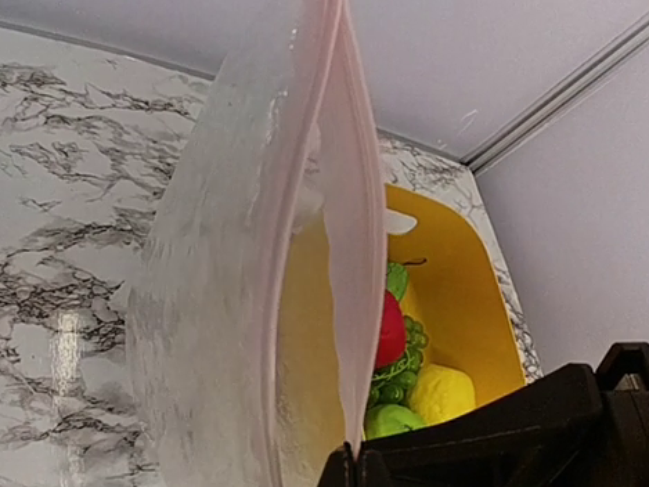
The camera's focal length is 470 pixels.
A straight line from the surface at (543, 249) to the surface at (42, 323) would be 70.9 cm long.
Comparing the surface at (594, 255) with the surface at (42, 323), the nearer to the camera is the surface at (42, 323).
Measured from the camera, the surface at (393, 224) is 48.6 cm away.
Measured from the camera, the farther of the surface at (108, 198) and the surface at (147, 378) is the surface at (108, 198).
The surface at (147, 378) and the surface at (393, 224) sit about 29.0 cm from each other.
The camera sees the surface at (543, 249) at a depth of 71.8 cm.
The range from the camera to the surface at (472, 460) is 14.1 cm.
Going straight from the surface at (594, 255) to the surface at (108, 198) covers 66.1 cm.
